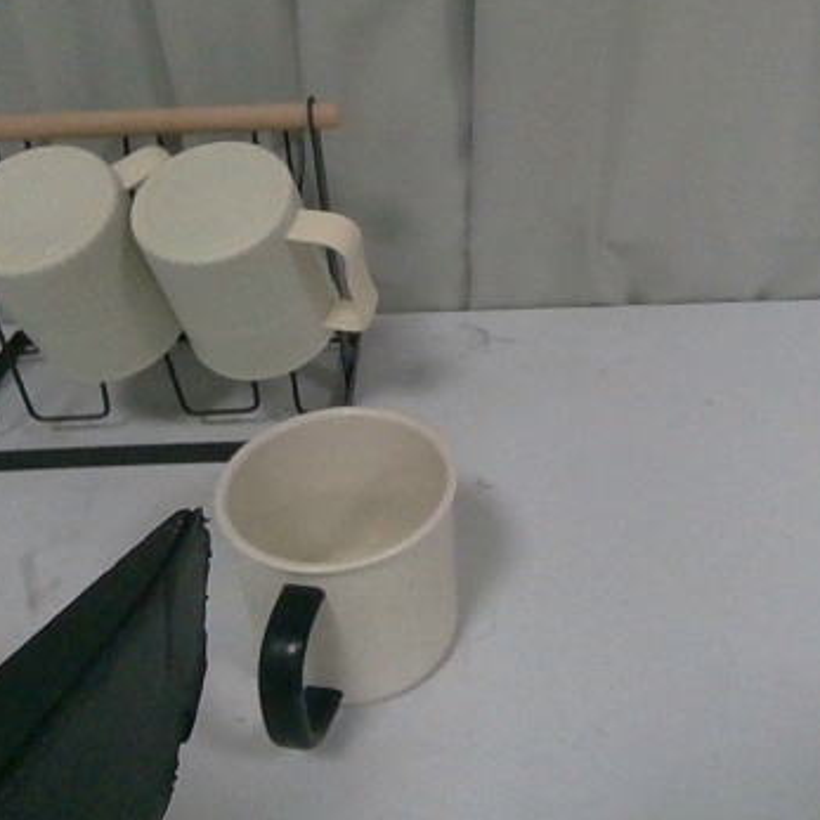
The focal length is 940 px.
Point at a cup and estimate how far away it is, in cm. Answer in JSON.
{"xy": [332, 506], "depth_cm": 43.3}
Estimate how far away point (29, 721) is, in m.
0.069
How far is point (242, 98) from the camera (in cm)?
52.3
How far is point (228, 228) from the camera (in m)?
0.412
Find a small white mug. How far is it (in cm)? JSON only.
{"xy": [228, 235], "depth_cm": 41.0}
